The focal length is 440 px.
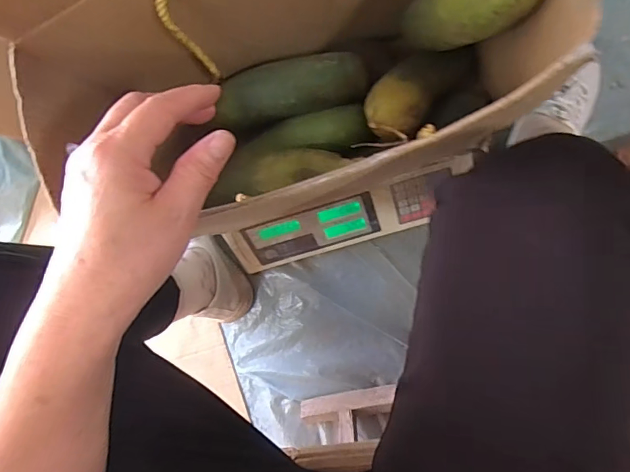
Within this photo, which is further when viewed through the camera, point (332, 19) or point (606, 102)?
point (606, 102)

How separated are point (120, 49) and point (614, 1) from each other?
59.7cm

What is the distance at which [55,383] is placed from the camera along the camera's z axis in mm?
216

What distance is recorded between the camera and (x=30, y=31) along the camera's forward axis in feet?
0.988

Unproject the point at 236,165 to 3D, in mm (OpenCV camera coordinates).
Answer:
(-86, -78, 488)

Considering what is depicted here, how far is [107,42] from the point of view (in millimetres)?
354

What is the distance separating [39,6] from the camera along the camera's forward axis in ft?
0.960

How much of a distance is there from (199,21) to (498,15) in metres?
0.233

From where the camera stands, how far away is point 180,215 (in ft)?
0.751

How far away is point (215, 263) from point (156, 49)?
297mm

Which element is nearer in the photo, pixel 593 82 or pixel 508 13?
pixel 508 13

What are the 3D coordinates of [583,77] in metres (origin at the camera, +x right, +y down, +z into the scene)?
(0.324, -0.192, 0.522)

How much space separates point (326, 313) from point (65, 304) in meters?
0.465

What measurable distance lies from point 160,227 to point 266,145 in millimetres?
272

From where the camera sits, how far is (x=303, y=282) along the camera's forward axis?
64.2 centimetres

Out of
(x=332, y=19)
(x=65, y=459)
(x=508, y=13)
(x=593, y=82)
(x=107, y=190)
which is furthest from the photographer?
(x=593, y=82)

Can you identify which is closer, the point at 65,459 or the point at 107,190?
the point at 107,190

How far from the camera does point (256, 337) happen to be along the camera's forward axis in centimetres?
67.3

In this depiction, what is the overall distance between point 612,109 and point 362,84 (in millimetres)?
377

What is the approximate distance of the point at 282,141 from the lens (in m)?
0.469

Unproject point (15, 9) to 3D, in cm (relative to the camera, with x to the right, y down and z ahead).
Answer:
(-18.9, -14.3, 28.5)

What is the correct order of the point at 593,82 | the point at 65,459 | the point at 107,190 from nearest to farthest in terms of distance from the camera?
the point at 107,190, the point at 65,459, the point at 593,82

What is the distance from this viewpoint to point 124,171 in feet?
0.703
